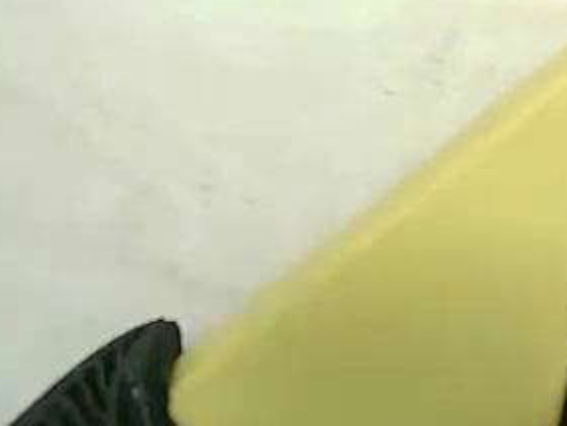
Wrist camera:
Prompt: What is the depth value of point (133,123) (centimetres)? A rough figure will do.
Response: around 13 cm

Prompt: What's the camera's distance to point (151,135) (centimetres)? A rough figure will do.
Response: around 13 cm

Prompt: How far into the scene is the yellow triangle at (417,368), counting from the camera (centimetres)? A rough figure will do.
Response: around 11 cm

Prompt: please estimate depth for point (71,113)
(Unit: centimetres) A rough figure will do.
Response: around 13 cm

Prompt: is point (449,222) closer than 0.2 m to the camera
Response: yes

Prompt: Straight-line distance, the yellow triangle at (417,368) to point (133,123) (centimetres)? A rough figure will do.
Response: around 5 cm

